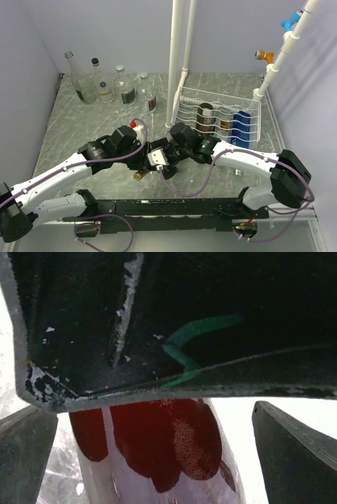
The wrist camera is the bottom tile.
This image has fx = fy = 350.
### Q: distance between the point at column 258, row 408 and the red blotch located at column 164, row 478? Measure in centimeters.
5.4 cm

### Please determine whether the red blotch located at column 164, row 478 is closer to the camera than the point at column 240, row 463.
yes

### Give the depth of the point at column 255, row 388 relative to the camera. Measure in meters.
0.061 m

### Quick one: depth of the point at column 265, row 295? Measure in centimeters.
5.1 cm

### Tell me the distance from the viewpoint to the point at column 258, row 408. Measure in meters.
0.139 m

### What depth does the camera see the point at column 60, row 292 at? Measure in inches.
2.5 in

